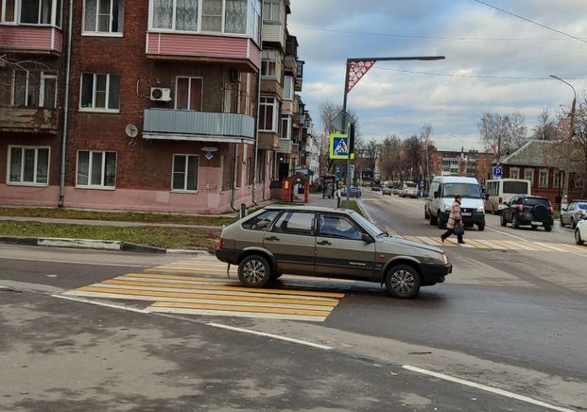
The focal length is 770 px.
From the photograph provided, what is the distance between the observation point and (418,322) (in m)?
11.2

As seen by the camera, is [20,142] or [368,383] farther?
[20,142]

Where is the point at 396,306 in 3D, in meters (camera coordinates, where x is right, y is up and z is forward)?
(1.65, -1.59, 12.55)

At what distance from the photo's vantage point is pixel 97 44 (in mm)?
32690

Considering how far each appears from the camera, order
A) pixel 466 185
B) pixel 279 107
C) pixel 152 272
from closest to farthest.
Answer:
pixel 152 272
pixel 466 185
pixel 279 107

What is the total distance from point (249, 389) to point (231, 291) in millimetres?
6276

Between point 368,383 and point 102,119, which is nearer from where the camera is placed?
point 368,383

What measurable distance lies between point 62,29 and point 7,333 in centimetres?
2603

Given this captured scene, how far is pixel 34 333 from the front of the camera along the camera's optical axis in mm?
9045

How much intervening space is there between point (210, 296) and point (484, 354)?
16.1ft

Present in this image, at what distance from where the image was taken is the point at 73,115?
108 feet

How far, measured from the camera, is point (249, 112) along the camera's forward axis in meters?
39.7

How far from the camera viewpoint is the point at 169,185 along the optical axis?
32877 mm

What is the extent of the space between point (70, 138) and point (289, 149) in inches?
1338

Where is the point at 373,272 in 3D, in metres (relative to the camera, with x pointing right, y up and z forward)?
(1.38, -1.13, 13.43)

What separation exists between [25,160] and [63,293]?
2254 cm

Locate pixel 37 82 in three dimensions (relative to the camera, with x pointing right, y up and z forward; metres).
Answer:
(-10.97, 5.29, 32.78)

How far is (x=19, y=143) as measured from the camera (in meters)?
33.1

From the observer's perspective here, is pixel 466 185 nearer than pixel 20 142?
No

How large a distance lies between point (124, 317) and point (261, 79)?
37.4 metres

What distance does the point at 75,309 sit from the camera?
10.7 meters

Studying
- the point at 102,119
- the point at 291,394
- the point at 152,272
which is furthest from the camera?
the point at 102,119

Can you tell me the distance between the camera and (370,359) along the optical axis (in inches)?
333
